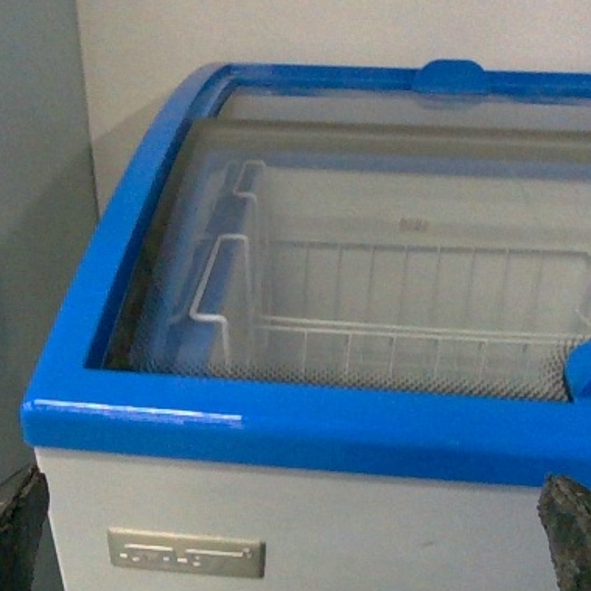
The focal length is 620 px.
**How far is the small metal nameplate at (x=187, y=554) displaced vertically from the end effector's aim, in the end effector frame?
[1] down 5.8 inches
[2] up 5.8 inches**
[1] down 5.8 inches

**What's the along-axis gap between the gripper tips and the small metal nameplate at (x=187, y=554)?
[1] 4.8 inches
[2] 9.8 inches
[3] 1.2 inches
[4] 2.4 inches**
[1] 4.8 inches

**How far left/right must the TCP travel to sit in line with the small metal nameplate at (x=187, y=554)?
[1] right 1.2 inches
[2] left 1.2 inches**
[2] left 1.2 inches

